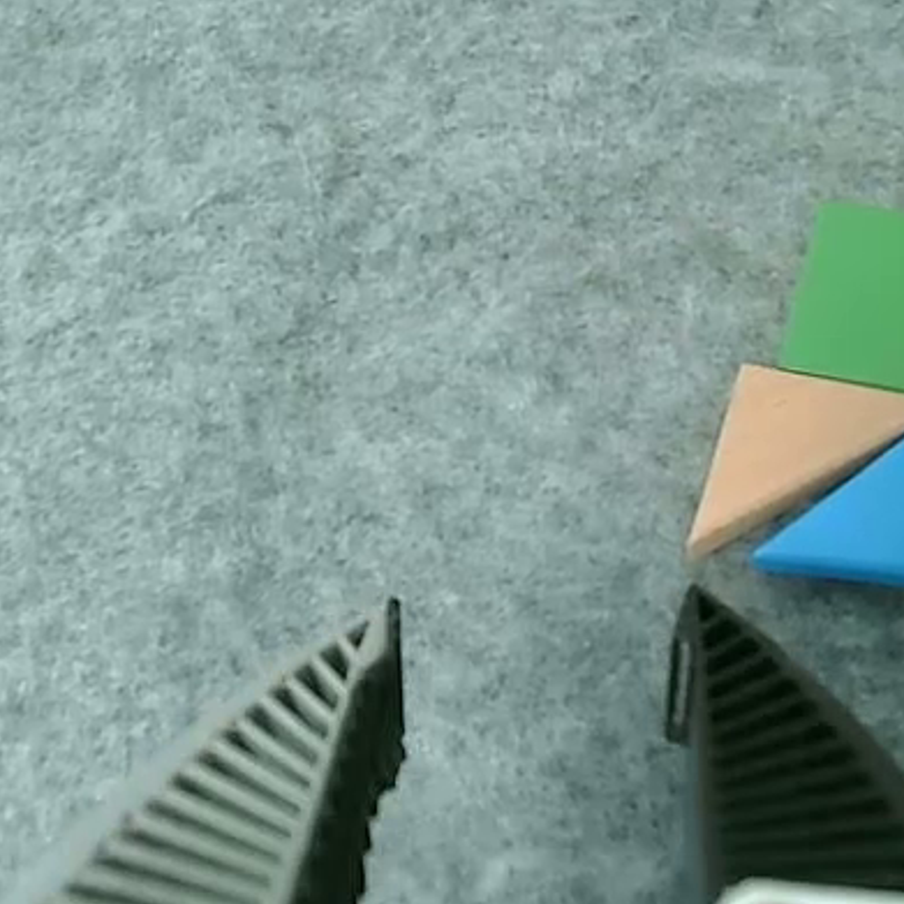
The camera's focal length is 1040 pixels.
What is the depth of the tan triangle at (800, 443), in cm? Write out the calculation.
Actual size ≈ 2.2 cm
Opposite edges: (756, 366), (826, 489)
Size in the image = √((826 − 756)² + (489 − 366)²) = 142 px
Distance = focal length × actual size / size in the image = 1040 × 2.2 / 142 = 16.1 cm
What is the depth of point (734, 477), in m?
0.16
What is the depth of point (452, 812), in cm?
15.8
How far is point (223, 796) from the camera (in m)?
0.09
